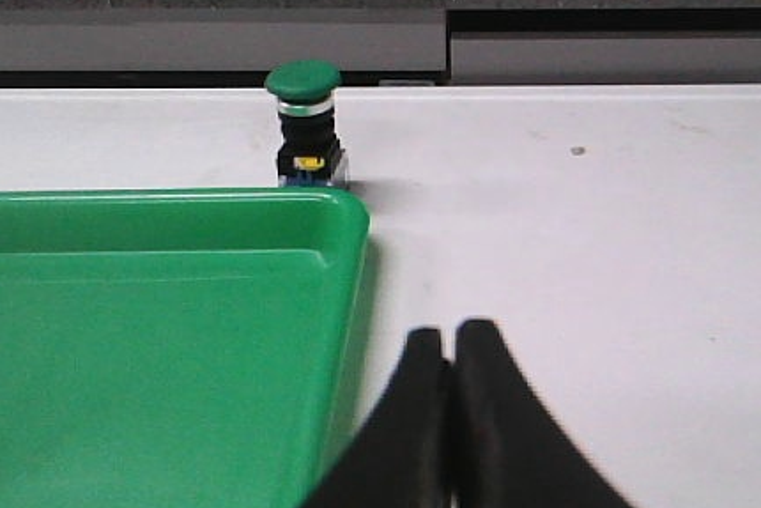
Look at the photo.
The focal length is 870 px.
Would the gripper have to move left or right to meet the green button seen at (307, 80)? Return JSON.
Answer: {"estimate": "left"}
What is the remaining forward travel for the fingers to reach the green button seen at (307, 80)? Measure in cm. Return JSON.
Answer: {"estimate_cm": 32.4}
